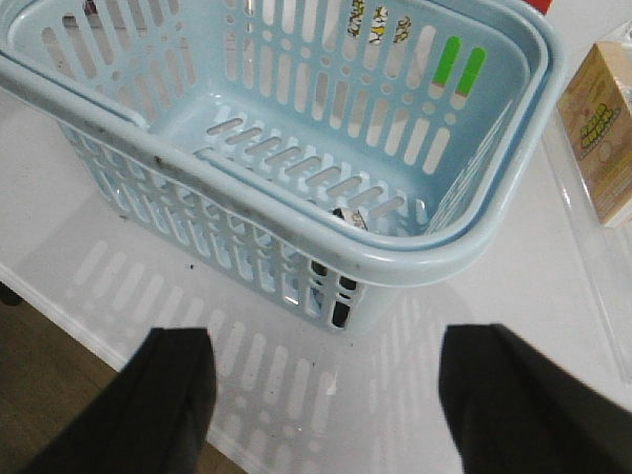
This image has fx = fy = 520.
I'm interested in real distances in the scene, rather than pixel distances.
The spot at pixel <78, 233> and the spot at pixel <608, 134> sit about 47 cm from each other.
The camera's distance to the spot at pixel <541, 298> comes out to 44 cm.
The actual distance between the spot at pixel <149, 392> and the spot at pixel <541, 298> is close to 42 cm.
